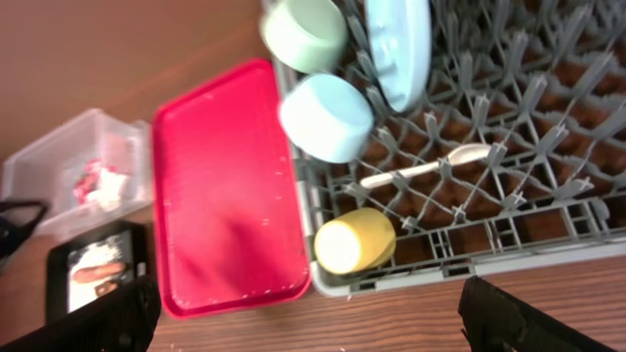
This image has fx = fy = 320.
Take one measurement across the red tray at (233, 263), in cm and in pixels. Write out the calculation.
Actual size ≈ 40.6 cm
Edge pixels: (204, 85), (239, 308)
Size in pixels = √((239 - 204)² + (308 - 85)²) = 226 px
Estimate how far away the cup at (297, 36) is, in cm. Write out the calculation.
Actual size ≈ 11.7 cm
Edge pixels: (261, 36), (347, 36)
Size in pixels = 347 - 261 = 86 px
Distance = focal length · actual size / size in pixels = 320 · 11.7 / 86 = 43.5 cm
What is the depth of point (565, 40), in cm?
34.4
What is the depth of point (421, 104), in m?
0.427
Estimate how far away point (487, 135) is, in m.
0.391
